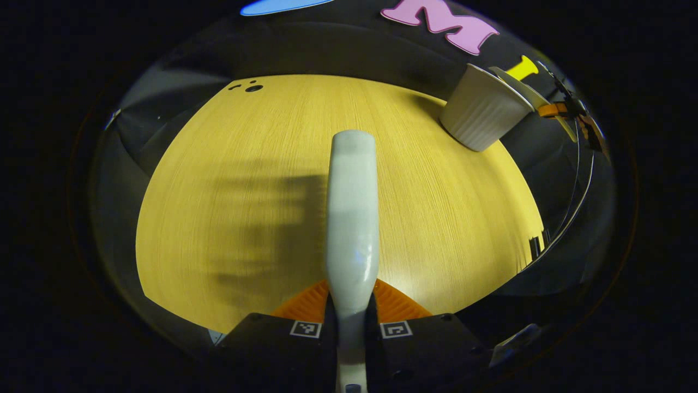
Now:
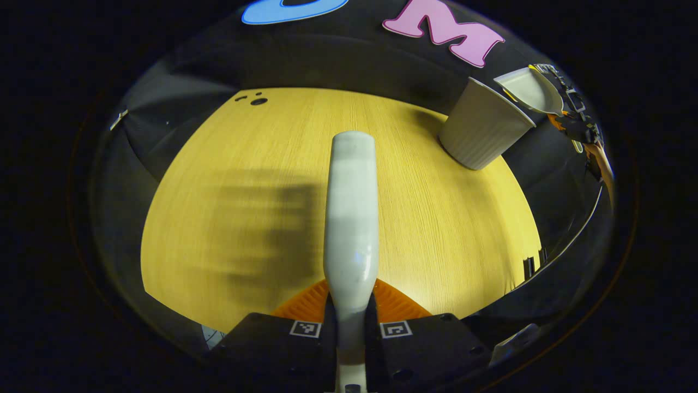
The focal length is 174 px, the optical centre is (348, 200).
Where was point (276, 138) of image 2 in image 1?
[272, 125]
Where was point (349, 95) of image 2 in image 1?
[346, 82]
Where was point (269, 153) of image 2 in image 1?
[266, 140]
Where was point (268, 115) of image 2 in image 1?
[264, 103]
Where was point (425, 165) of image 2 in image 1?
[430, 149]
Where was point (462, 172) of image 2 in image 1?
[465, 152]
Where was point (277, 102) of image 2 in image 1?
[273, 89]
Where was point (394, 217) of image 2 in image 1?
[405, 202]
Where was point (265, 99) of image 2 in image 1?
[260, 86]
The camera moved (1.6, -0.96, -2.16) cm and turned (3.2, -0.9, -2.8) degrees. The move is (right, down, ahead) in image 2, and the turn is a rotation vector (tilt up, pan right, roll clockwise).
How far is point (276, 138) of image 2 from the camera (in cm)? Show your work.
Match in image 1: (272, 125)
Lens distortion: too large to triangulate
Depth ≈ 32.3 cm
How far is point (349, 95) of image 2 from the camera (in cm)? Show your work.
Match in image 1: (346, 82)
Lens distortion: too large to triangulate
Depth ≈ 47.2 cm
